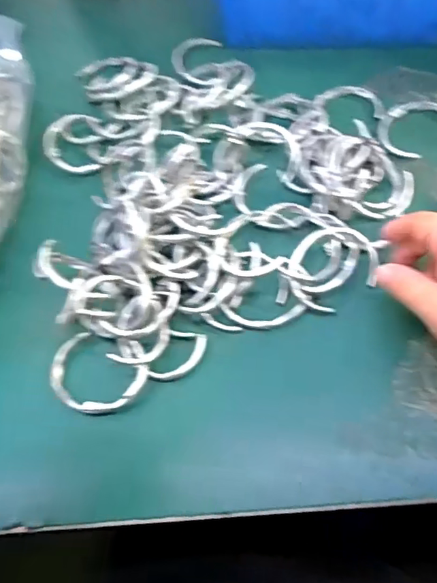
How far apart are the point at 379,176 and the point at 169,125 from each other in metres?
0.20

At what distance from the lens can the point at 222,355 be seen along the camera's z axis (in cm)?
35.8

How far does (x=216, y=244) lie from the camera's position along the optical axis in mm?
368

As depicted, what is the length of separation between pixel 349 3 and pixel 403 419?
36.4 cm

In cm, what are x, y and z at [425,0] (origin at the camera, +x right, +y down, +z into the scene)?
(18.3, -25.7, 42.7)

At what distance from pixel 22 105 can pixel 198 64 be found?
0.17m

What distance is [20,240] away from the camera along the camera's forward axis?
42.4 centimetres

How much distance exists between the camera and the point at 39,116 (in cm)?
49.4

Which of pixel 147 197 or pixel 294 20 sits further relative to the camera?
pixel 294 20

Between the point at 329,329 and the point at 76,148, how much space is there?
0.28 m

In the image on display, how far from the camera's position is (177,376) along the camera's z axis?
351 millimetres

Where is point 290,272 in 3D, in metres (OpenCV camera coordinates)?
(0.052, -0.014, 0.354)

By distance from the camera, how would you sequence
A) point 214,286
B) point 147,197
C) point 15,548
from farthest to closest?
point 15,548 → point 147,197 → point 214,286

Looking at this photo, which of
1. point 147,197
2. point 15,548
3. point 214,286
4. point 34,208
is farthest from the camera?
point 15,548

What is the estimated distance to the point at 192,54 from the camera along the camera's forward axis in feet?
1.63

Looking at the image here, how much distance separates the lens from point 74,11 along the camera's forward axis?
552 millimetres

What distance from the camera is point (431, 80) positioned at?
0.43 m

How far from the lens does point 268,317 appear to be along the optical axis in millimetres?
359

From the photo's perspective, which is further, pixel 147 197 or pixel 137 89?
pixel 137 89

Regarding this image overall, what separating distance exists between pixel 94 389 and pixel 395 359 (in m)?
0.21

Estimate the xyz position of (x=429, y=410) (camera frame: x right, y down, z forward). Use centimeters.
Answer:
(13.7, 7.7, 31.5)

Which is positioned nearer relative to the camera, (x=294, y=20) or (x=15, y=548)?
(x=294, y=20)

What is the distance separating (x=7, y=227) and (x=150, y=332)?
164 mm
